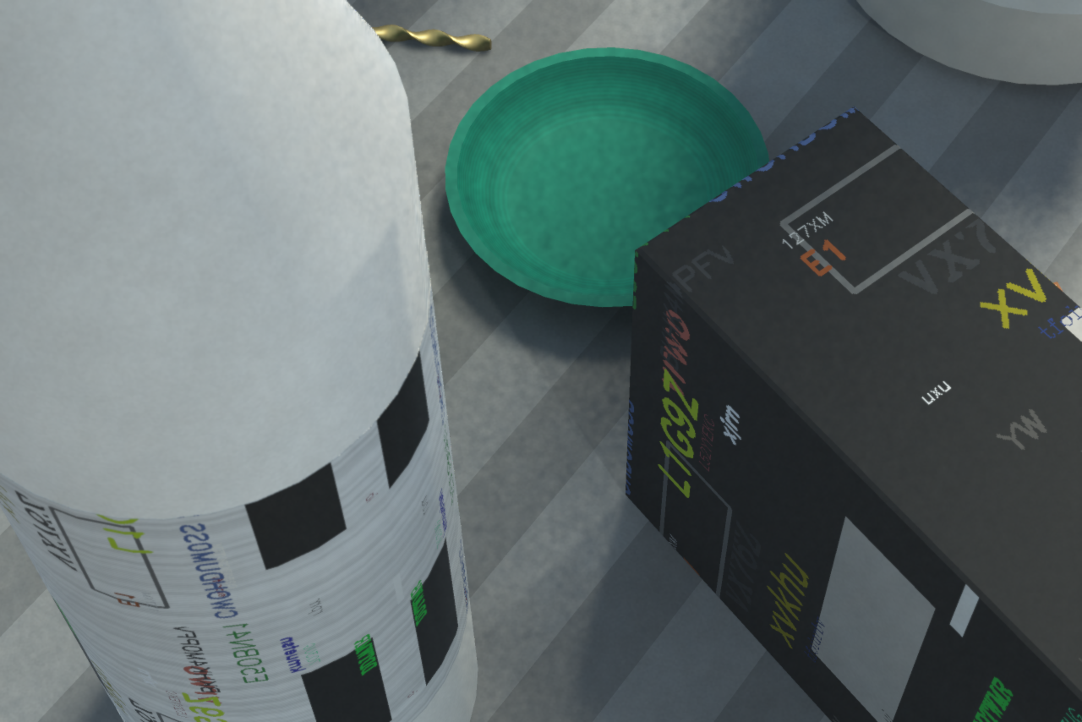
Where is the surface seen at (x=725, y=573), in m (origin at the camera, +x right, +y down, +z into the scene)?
(0.040, 0.046, 0.407)

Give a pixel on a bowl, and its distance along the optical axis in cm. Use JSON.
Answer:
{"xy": [592, 166], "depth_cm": 48.0}

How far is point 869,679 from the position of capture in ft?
1.22

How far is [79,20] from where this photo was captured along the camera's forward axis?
0.679 ft

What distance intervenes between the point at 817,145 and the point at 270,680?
0.475 feet

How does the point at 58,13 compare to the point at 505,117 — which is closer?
the point at 58,13

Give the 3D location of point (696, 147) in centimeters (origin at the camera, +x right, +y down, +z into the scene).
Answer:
(4.0, -5.5, 48.1)

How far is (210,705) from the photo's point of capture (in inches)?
12.81

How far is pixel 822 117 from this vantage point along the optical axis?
0.49 metres

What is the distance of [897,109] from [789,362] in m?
0.18

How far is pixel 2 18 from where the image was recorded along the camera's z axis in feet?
0.68

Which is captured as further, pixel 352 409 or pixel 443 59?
pixel 443 59

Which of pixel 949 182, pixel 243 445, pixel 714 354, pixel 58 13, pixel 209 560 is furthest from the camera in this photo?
pixel 949 182

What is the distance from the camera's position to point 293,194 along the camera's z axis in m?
0.23

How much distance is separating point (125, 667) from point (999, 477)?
0.504ft

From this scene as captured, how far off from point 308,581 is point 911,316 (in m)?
0.12

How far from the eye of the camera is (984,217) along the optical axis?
0.47 m

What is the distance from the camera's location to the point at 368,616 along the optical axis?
315 millimetres
